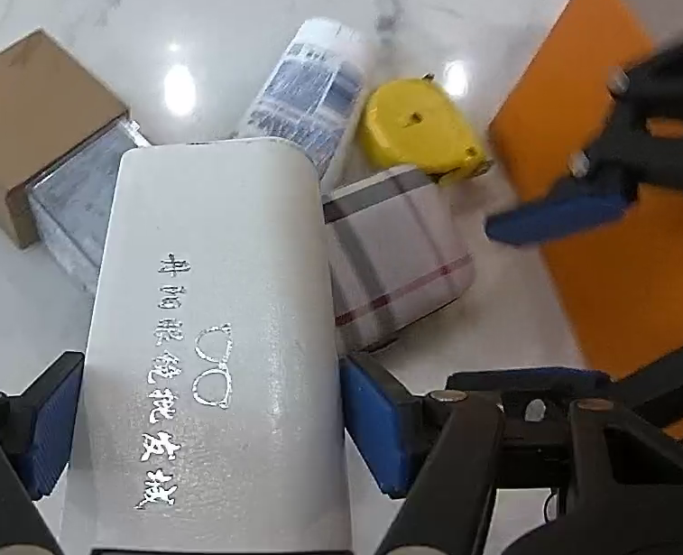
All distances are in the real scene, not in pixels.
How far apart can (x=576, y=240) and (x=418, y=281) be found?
79 mm

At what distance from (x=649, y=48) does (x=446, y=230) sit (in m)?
0.11

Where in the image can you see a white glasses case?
(218, 326)

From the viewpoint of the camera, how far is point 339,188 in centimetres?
29.0

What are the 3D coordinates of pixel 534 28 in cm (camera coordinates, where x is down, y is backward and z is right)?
(-14.7, -38.2, 12.3)

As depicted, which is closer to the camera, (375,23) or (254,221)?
(254,221)

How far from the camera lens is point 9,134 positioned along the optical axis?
0.21 metres

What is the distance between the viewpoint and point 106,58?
29.0 cm

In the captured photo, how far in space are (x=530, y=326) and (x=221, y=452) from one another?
0.646ft

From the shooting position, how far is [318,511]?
0.13 meters

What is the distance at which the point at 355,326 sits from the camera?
24.6 cm

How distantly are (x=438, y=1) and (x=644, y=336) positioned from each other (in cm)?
22.5

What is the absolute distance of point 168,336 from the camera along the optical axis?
0.455 feet

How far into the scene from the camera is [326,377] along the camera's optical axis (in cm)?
14.1

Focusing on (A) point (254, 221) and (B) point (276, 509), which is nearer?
(B) point (276, 509)

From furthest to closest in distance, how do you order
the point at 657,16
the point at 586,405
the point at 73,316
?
the point at 657,16 > the point at 73,316 > the point at 586,405

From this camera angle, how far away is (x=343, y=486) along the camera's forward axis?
13.5 centimetres

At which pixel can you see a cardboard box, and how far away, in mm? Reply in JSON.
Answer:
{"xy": [20, 127], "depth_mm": 214}

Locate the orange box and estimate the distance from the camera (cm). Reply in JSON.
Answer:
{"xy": [567, 93], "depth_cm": 26.7}

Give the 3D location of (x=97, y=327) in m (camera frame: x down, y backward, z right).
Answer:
(0.011, -0.138, -0.052)
